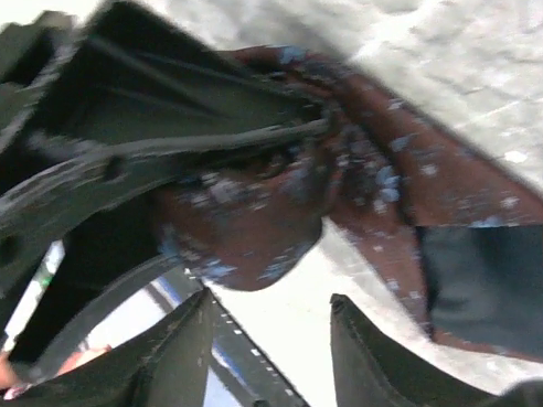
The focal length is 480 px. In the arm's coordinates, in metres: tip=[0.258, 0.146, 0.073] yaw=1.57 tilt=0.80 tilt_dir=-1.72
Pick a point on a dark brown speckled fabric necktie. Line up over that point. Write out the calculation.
Dark brown speckled fabric necktie: pixel (462, 239)
Where the gripper would land: (376, 223)
Error right in the image ≈ 0.030 m
Error up in the image ≈ 0.007 m, ignoring height (the point only appears below the landing spot because of the viewpoint)
Image right, in the arm's axes = (cos(yaw), sin(yaw)) = (cos(1.57), sin(1.57)) = (0.001, 1.000)
Image up, in the arm's axes = (-sin(yaw), cos(yaw)) = (-1.000, 0.001)
Move = error right * image right + error up * image up = 0.030 * (0.001, 1.000) + 0.007 * (-1.000, 0.001) = (-0.007, 0.030) m
New position = tip + move = (0.258, 0.146) + (-0.007, 0.030) = (0.251, 0.176) m
Distance to move = sqrt((-0.007)^2 + 0.030^2) = 0.031 m
Lined up to begin with (within 0.02 m)? 0.031 >= 0.02, so no
